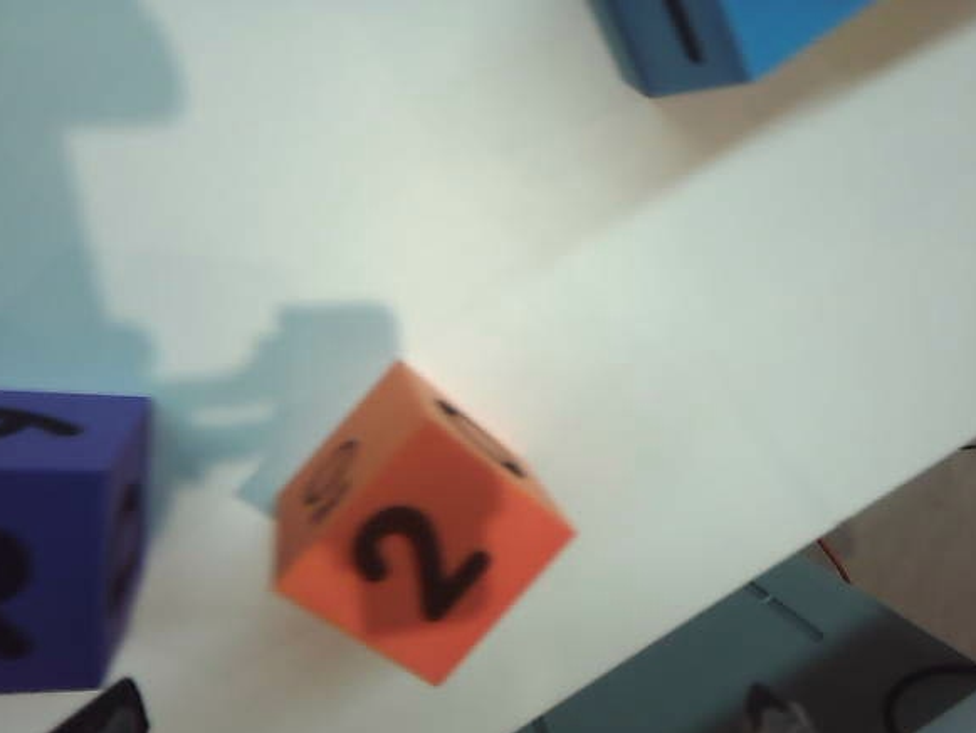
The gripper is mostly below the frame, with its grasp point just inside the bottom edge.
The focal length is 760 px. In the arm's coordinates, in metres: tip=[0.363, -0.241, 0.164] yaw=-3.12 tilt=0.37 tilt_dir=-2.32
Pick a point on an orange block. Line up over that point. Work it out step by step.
Orange block: at (420, 527)
Where the gripper would land: (381, 493)
Error right in the image ≈ 0.009 m
Error up in the image ≈ -0.009 m
Image right, in the arm's axes = (cos(yaw), sin(yaw)) = (cos(-3.12), sin(-3.12)) = (-1.000, -0.022)
Image up, in the arm's axes = (-sin(yaw), cos(yaw)) = (0.022, -1.000)
Move = error right · image right + error up · image up = 0.009 · (-1.000, -0.022) + (-0.009) · (0.022, -1.000) = (-0.009, 0.009) m
Goal = tip + move = (0.363, -0.241) + (-0.009, 0.009) = (0.354, -0.232) m
Distance to move = √((-0.009)² + 0.009²) = 0.013 m
Already lined up (within 0.02 m)? 0.013 < 0.02, so yes
